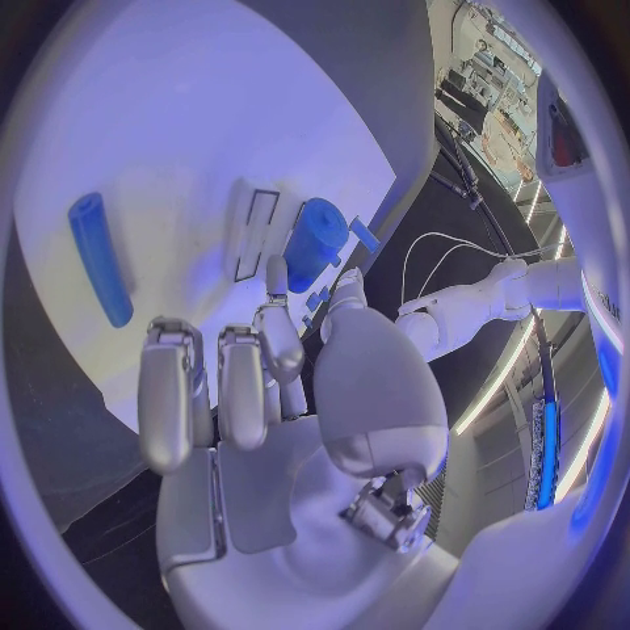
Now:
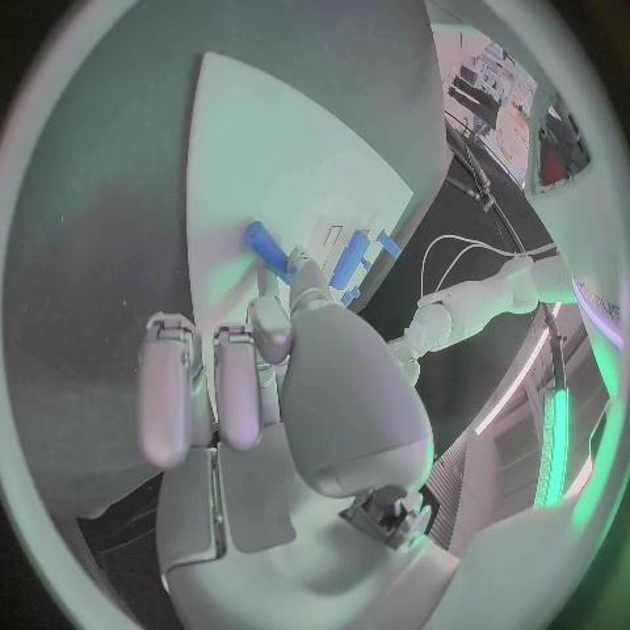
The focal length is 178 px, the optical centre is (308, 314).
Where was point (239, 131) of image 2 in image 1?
out of view
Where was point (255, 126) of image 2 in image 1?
out of view
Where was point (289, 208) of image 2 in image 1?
[165, 156]
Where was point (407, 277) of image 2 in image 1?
[387, 278]
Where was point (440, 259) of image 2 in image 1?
[424, 259]
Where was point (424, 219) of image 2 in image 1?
[407, 217]
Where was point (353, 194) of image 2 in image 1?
[303, 148]
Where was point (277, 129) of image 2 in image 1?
out of view
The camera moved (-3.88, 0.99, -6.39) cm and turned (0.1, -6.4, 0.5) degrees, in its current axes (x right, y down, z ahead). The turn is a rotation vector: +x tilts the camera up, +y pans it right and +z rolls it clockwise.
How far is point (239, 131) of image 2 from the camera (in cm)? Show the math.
Match in image 1: out of view, so can't triangulate
Depth ≈ 6.2 cm
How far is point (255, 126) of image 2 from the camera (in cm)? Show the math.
Match in image 1: out of view, so can't triangulate
Depth ≈ 6.5 cm
